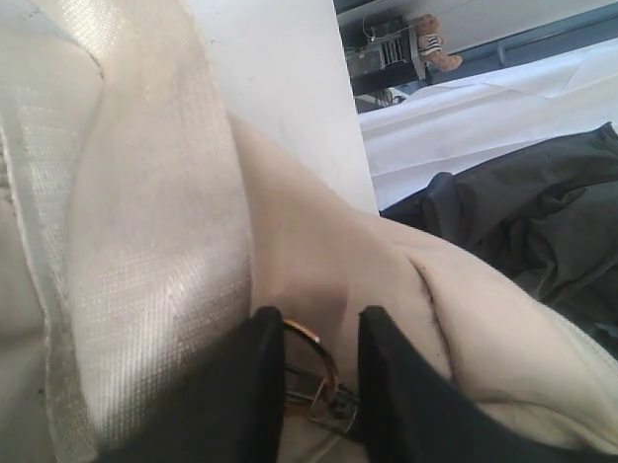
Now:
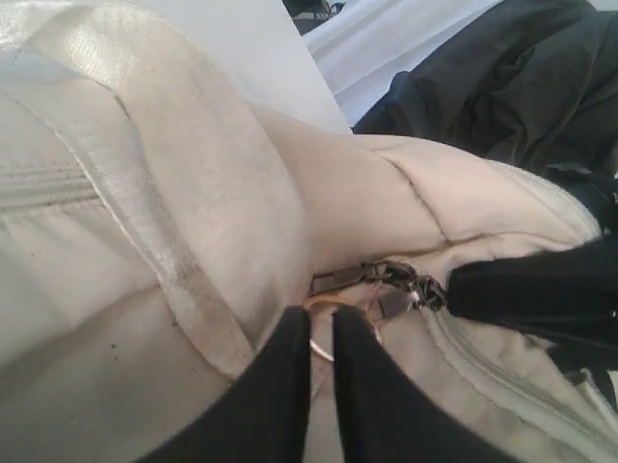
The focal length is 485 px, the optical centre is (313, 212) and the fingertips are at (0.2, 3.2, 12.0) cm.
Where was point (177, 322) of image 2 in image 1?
[43, 389]
